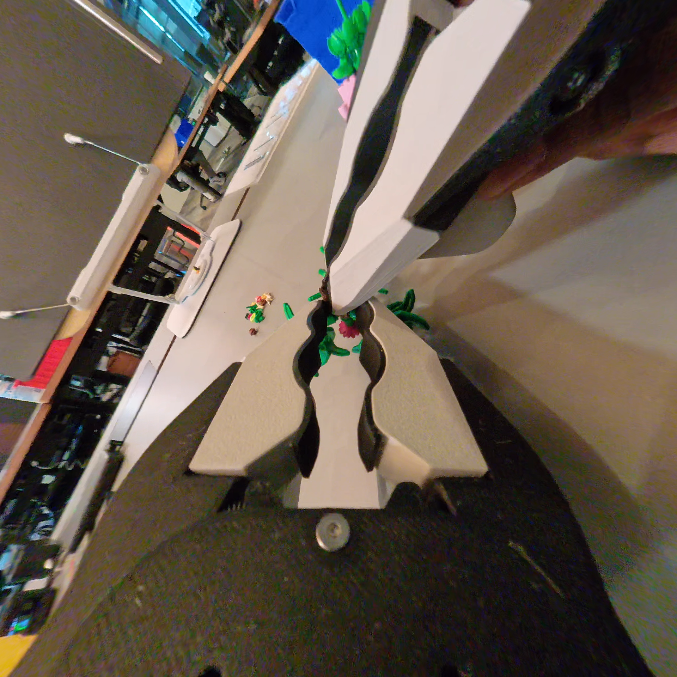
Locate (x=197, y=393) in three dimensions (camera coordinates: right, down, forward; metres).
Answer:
(-0.170, 0.066, 0.342)

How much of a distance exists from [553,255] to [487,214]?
0.05 metres

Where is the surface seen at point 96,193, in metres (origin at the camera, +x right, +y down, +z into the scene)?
(-0.309, -0.185, 0.363)

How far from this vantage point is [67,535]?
40.8 cm

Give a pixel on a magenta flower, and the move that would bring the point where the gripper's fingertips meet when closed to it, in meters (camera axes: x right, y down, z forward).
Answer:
(348, 328), offset (0.005, 0.010, -0.012)

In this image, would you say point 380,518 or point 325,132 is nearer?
point 380,518

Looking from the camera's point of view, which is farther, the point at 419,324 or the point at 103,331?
the point at 103,331

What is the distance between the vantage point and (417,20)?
0.08 m

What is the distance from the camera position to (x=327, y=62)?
33.7cm

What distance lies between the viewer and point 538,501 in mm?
59

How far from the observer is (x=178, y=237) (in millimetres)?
3537

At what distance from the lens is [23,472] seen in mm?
1370

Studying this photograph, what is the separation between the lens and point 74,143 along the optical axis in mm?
348

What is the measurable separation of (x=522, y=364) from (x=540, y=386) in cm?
1.1

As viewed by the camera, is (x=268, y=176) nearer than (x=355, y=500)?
No

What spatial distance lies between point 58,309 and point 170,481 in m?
0.46

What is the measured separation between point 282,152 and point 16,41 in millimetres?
312

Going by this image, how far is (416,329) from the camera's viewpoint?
0.16 meters
